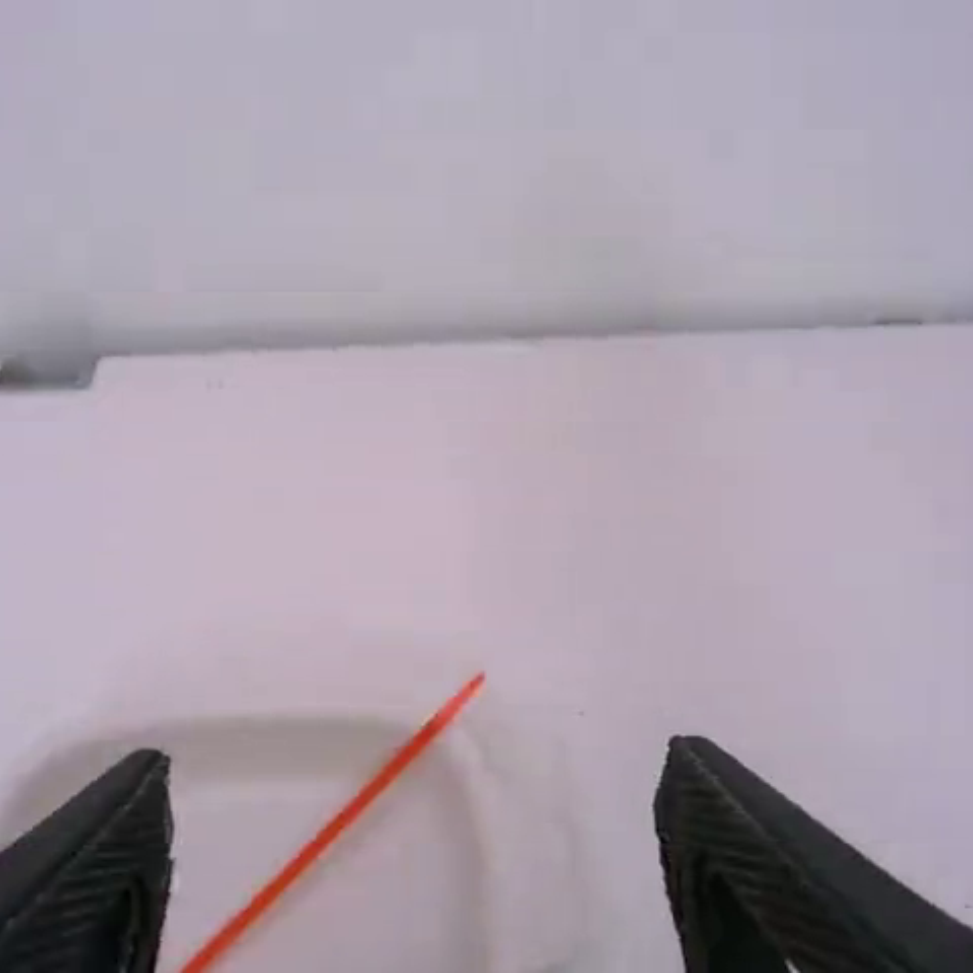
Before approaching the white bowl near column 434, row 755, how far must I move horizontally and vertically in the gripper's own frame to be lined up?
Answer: 0.6 cm right, 16.3 cm down
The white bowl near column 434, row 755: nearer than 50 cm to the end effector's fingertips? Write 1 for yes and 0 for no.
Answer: 1
